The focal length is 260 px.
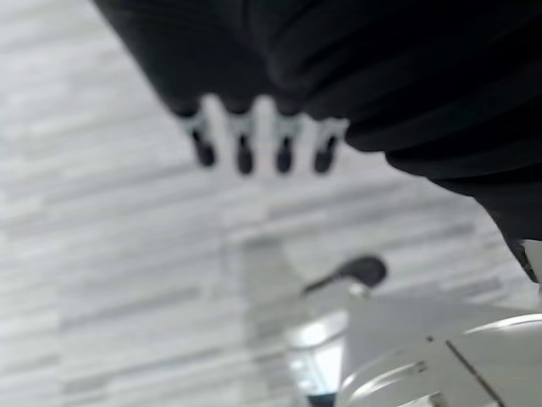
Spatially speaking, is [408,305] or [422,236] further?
[422,236]

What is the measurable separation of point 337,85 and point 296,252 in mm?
500

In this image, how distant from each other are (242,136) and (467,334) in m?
0.20

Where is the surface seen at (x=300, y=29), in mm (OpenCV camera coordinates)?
(6, -49, 68)

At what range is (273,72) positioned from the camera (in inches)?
3.38

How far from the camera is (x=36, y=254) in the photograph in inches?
23.36

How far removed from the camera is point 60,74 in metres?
0.68

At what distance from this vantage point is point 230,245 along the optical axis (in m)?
0.58

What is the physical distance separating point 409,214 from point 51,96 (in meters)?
0.91

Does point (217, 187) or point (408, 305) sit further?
point (217, 187)

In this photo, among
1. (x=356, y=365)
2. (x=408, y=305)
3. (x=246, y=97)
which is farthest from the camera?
(x=408, y=305)

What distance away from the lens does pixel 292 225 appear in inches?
22.89

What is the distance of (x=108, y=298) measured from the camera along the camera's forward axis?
56.9cm

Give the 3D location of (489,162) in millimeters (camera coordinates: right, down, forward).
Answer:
(76, -20, 95)

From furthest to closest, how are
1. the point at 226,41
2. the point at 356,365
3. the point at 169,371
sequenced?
the point at 169,371 > the point at 356,365 > the point at 226,41

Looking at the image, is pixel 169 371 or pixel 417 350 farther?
pixel 169 371

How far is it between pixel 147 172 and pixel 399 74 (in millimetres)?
639

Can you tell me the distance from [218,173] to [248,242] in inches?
6.88

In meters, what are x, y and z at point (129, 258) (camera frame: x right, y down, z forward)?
(-0.321, 0.086, 0.583)

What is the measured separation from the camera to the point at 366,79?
7.6 cm

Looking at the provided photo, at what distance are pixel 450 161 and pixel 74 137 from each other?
0.79 meters

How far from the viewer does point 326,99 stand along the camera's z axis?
3.66 inches

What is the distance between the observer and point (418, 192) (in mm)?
586
